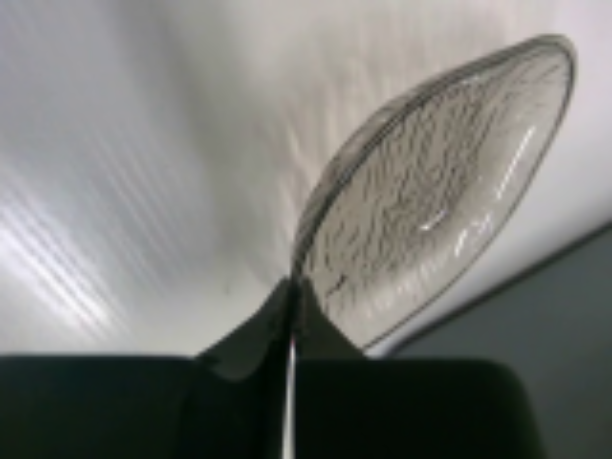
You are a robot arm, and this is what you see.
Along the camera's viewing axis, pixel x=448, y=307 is 29.5 centimetres out.
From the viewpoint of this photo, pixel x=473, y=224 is 21.3 centimetres away.
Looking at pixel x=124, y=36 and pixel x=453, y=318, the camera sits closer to pixel x=124, y=36.
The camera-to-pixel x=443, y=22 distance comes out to 14.8 centimetres.
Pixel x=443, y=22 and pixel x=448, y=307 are 20.8 centimetres apart.
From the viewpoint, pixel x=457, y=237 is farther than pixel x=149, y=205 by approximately 7.0 centimetres.
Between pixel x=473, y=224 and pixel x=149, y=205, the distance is 16.3 centimetres.
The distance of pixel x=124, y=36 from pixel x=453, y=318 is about 27.7 centimetres.
